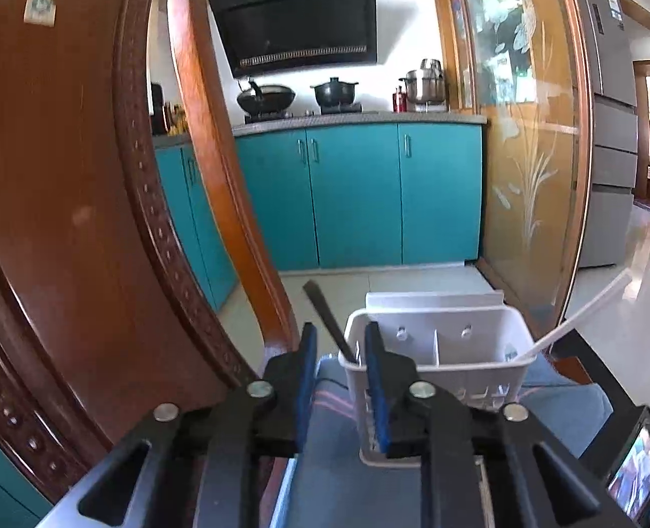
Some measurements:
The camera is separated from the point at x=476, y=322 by 23.6 cm.
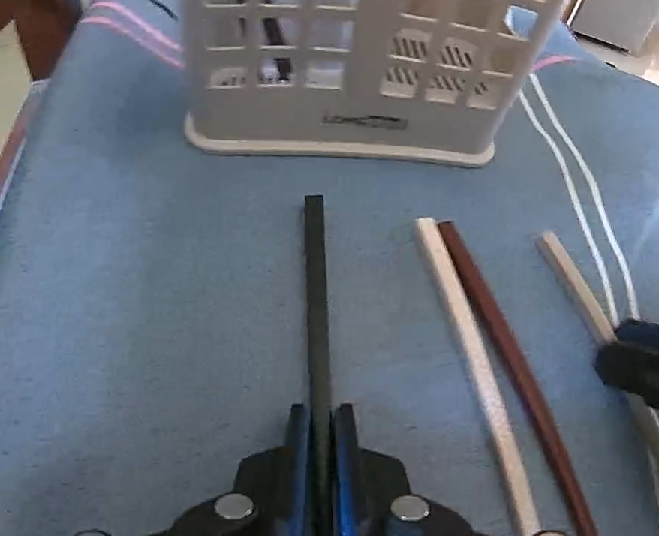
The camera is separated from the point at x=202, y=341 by 13.1 cm.
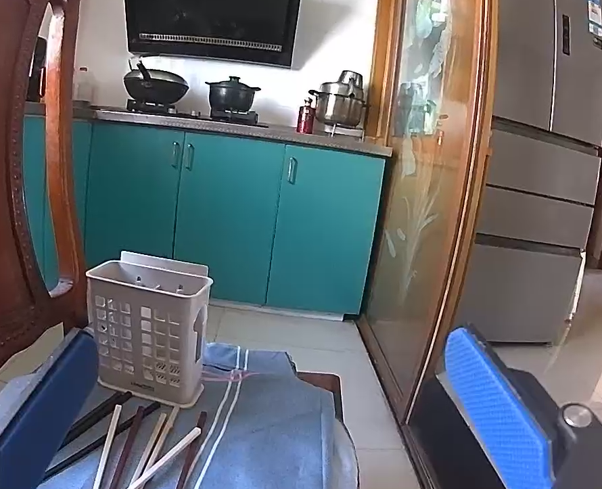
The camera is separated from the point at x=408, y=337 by 124.5 cm.
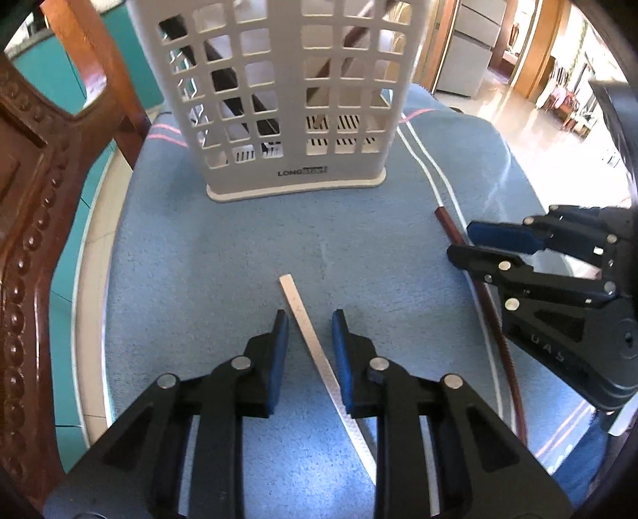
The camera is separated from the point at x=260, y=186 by 16.1 cm.
